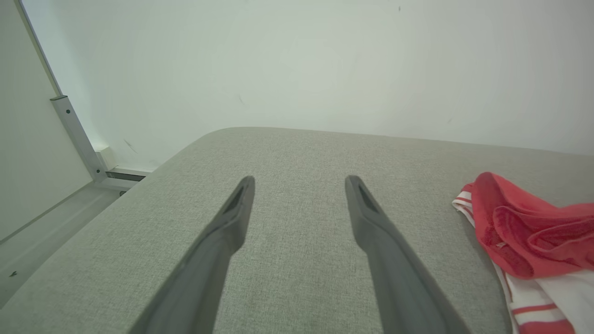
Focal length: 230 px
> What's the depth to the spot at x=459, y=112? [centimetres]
The spot at x=459, y=112 sits about 59.8 centimetres away.
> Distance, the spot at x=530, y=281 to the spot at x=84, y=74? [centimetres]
Estimated: 115.3 centimetres.
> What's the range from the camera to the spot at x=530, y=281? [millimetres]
Depth: 187 millimetres.
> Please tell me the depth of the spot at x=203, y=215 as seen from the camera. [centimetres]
It's roughly 27.5 centimetres from the lens.
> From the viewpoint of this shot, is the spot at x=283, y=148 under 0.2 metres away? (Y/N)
N
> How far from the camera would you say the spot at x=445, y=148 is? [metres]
The depth is 0.418 metres.
